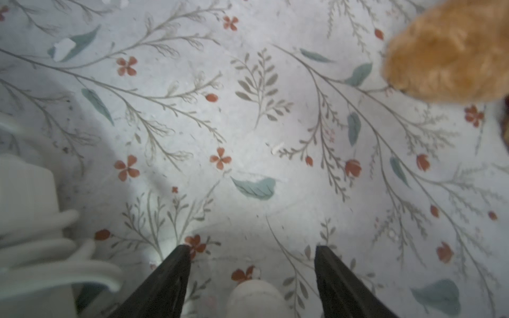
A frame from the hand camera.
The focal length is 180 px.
> Up or down in the image to point at the brown plush at 448,56?
up
> Please say if the brown plush at 448,56 is on the left or right of the tool.
right
> After going 0.1 m forward, am I still short of the brown plush at 448,56?
no
